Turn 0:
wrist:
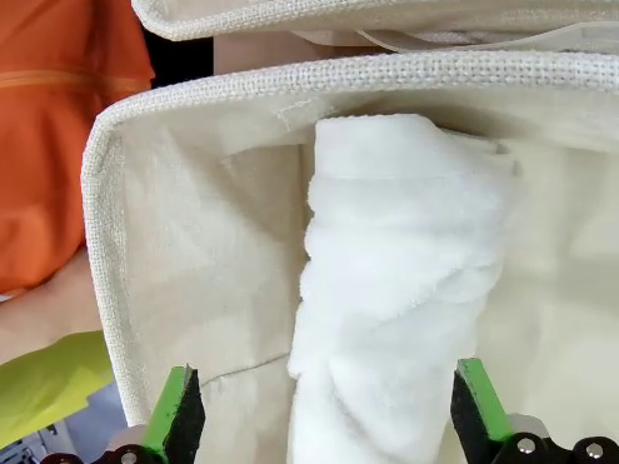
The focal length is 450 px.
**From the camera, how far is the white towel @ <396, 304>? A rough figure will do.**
Somewhere near 0.16m.

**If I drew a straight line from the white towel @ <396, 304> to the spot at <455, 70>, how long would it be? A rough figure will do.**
About 0.10m, straight-line.

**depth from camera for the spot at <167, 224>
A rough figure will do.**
Around 0.18m.

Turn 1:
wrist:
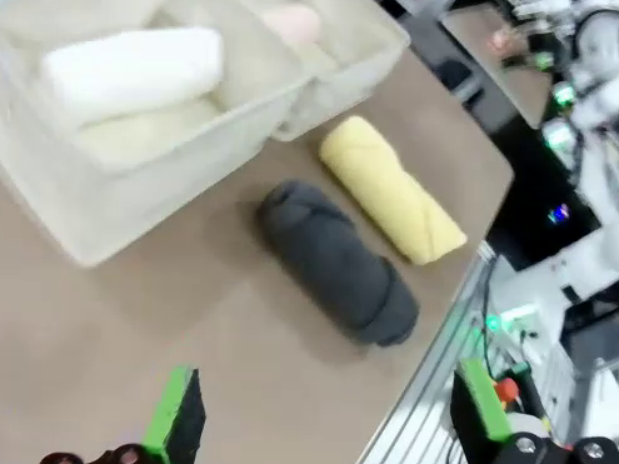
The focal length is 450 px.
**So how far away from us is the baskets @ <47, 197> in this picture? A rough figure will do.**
0.34m.

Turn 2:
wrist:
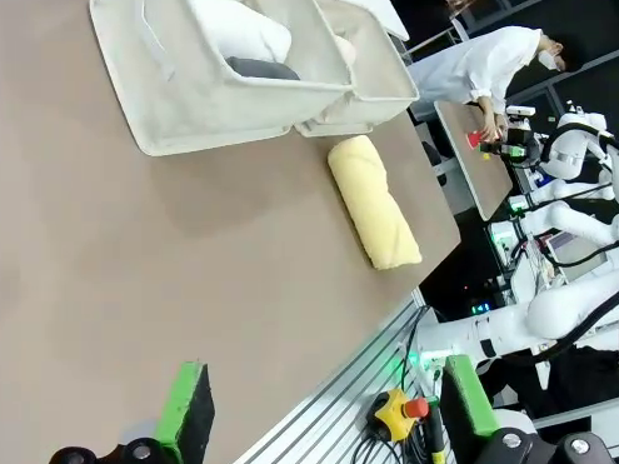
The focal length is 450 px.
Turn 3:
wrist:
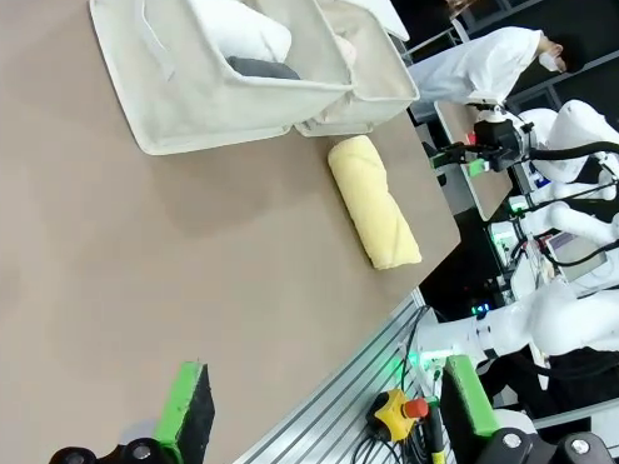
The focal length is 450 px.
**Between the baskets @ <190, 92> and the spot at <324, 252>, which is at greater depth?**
Probably the spot at <324, 252>.

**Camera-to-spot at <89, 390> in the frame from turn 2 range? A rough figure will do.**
Approximately 0.31m.

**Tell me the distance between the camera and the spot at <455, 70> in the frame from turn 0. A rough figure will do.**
The depth is 0.08m.

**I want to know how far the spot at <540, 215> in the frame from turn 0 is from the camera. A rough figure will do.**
Somewhere near 0.19m.

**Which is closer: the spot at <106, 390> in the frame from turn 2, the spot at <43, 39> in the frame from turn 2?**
The spot at <106, 390> in the frame from turn 2.

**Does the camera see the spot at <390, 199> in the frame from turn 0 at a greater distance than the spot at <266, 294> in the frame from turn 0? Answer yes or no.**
no

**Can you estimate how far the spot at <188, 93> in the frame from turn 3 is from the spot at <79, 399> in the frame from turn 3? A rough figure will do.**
That's roughly 0.28m.

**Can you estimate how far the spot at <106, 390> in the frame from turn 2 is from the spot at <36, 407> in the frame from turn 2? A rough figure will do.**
Just about 0.06m.

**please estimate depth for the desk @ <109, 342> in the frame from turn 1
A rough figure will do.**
0.35m from the camera.

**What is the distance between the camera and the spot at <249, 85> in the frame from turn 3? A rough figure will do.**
0.40m.

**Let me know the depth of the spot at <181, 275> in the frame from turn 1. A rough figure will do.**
Around 0.42m.

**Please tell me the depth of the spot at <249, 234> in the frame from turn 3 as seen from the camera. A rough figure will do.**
Looks like 0.53m.

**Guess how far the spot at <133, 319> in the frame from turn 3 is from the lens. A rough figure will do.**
Depth: 0.37m.

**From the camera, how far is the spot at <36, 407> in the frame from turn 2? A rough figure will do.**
It's about 0.27m away.

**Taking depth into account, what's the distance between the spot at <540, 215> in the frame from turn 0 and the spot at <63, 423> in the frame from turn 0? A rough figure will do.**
~3.69m

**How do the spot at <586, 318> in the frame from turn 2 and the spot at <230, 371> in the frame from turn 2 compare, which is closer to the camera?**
That would be the spot at <230, 371> in the frame from turn 2.

